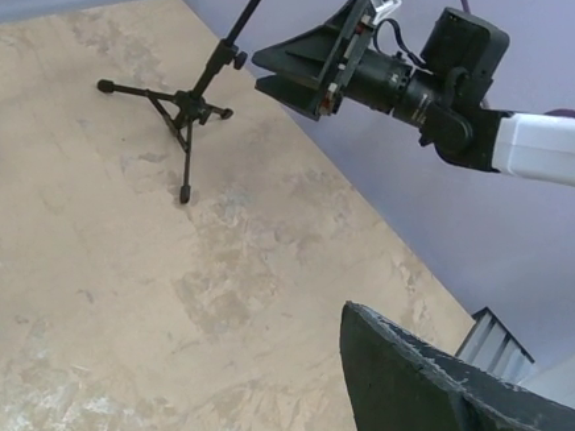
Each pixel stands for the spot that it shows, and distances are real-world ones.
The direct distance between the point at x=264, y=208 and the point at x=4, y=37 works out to 0.398 metres.
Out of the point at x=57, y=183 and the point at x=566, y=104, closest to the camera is the point at x=57, y=183.
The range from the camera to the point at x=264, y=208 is 0.757 metres.
